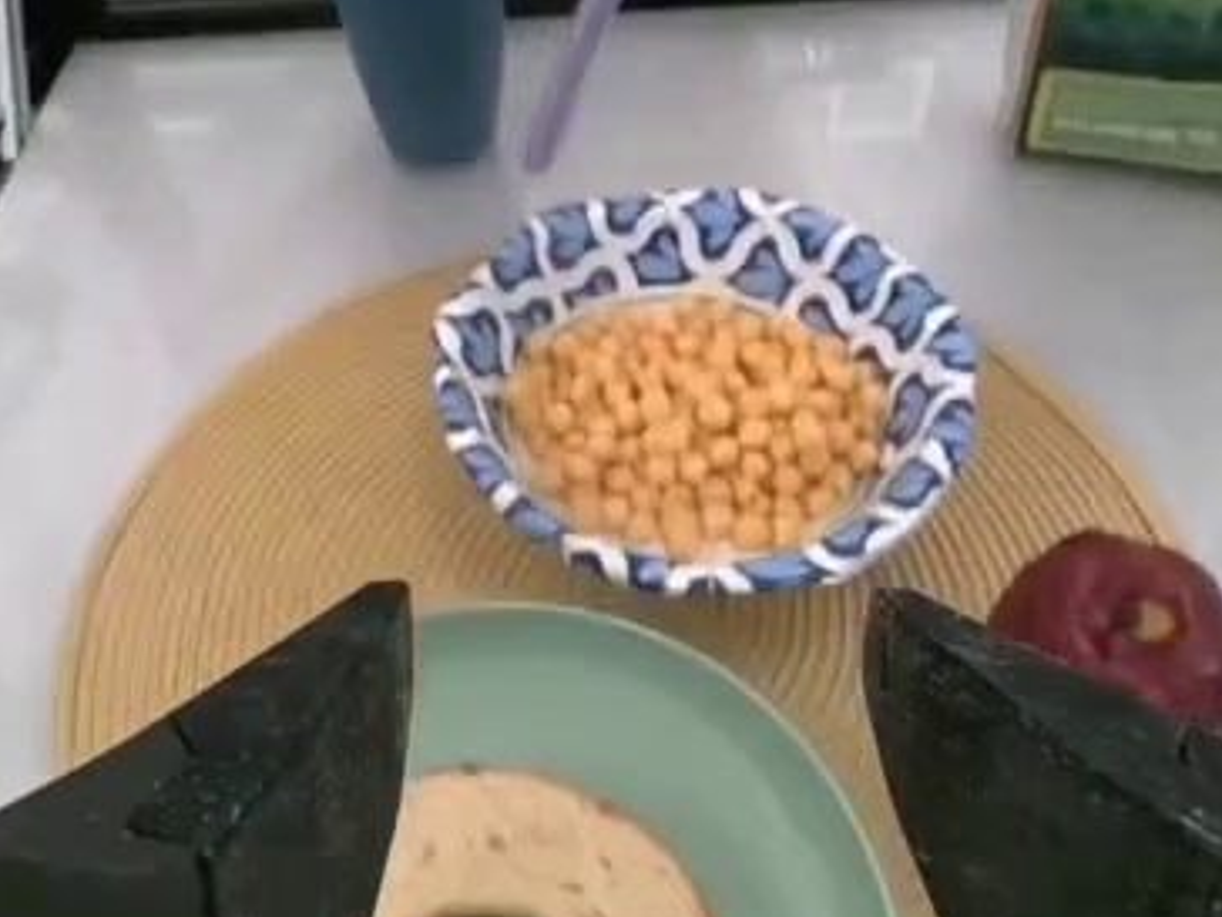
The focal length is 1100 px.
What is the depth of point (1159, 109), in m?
0.455
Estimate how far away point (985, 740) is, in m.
0.082
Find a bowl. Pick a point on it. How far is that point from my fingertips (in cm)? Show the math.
Where the fingertips would meet: pixel (653, 635), depth ~ 10.9 cm
Bowl: pixel (743, 243), depth ~ 41.7 cm
Forward = object depth - fingertip depth = 41.7 - 10.9 = 30.8 cm
Right of the fingertips ~ 6.4 cm
Down from the fingertips ~ -9.7 cm
Straight-line distance = sqrt(forward**2 + right**2 + down**2) = sqrt(30.8**2 + 6.4**2 + (-9.7)**2) = 32.9 cm
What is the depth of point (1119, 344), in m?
0.417
